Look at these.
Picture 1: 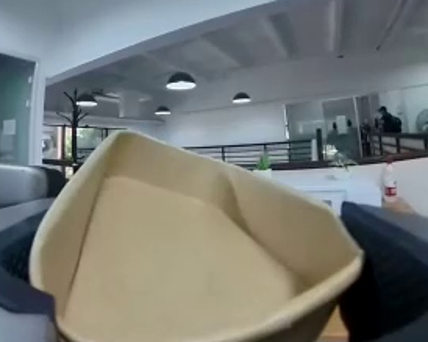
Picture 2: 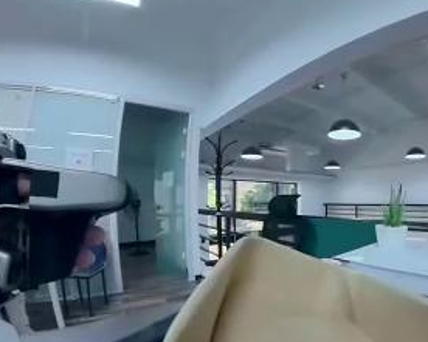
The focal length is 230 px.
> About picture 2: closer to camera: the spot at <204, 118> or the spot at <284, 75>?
The spot at <284, 75>.
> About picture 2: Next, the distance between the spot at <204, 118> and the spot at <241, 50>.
1.11 m.
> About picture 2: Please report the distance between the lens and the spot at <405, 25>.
0.92 m.
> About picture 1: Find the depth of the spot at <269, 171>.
0.88 m.
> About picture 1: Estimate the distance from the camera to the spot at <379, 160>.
1.26 m.
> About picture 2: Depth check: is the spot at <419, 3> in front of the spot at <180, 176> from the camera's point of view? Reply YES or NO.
YES.
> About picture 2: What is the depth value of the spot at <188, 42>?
3.54 m.
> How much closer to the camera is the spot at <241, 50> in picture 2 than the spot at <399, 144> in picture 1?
0.70 m.
